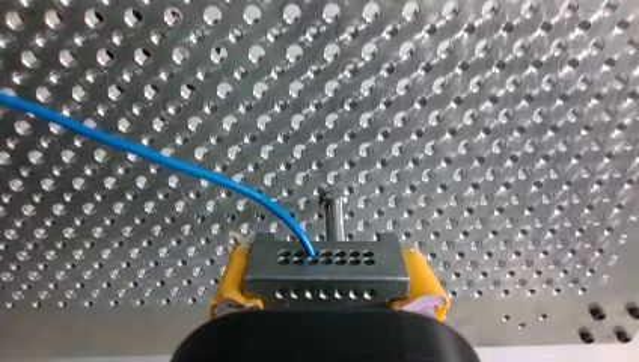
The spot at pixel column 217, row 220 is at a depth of 305 millimetres.
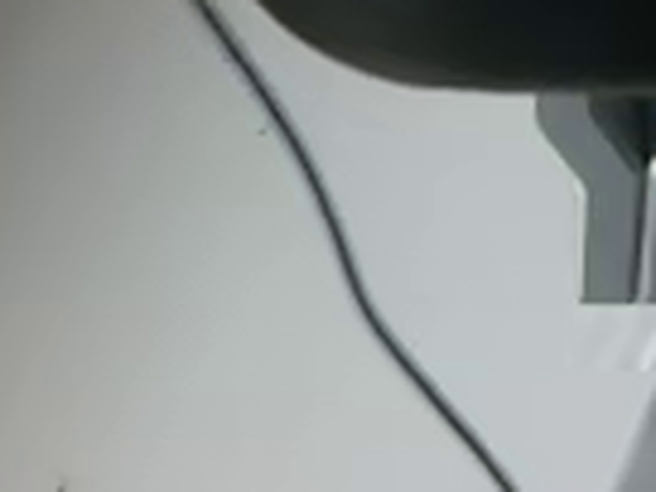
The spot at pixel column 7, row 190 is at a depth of 1735 millimetres.
